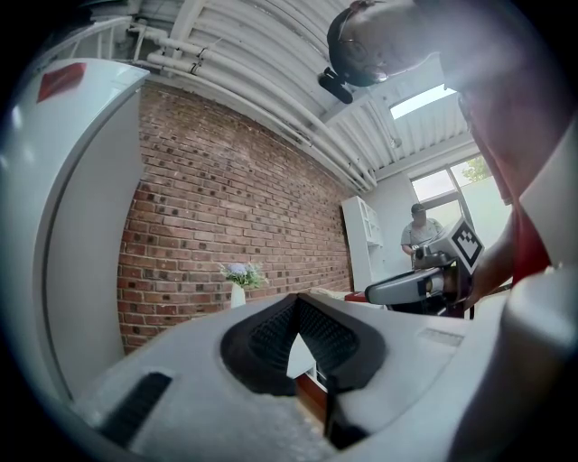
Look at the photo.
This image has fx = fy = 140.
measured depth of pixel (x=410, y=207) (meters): 2.07
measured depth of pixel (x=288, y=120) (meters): 1.26
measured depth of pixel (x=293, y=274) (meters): 1.11
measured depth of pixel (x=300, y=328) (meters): 0.10
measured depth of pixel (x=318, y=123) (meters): 1.30
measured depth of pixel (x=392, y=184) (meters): 2.37
